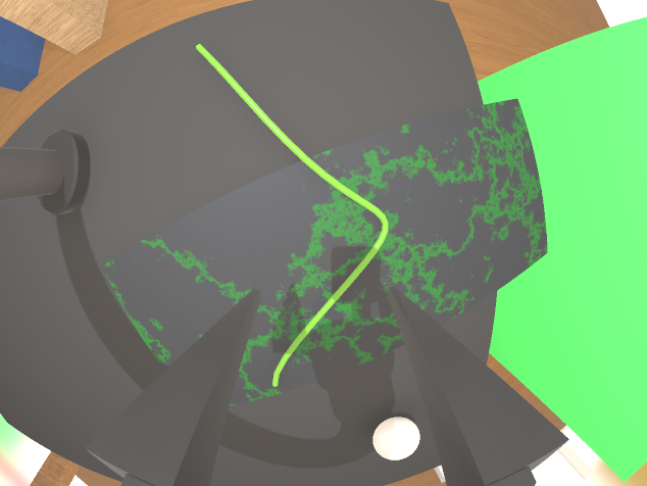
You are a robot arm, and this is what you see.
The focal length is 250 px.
shallower of the ball located at (396, 438) and point (567, 251): the ball located at (396, 438)
shallower of point (568, 113) and point (131, 238): point (131, 238)
measured distance point (364, 149) to the ball located at (396, 438): 31 centimetres
point (283, 333) depth (from camera): 22 centimetres
Euclidean point (567, 251)–point (131, 238): 68 centimetres
